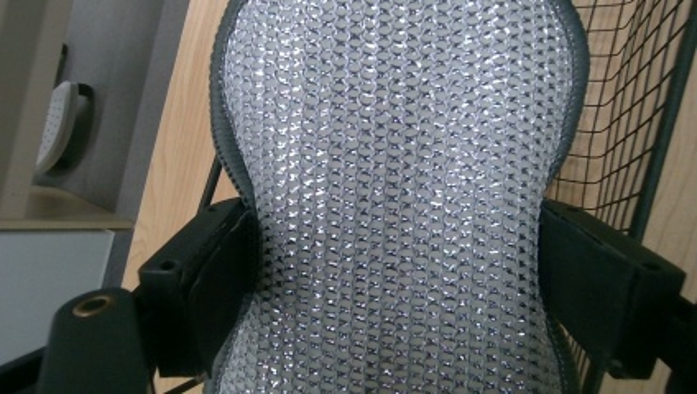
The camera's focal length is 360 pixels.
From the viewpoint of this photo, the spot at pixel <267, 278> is 8.4cm away.
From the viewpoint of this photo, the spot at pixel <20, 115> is 97.3cm away.
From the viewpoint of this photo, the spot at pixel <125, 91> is 135.9cm away.
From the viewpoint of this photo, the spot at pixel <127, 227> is 124.9cm away.
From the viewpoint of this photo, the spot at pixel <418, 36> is 8.0cm away.
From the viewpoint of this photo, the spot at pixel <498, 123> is 8.1cm away.
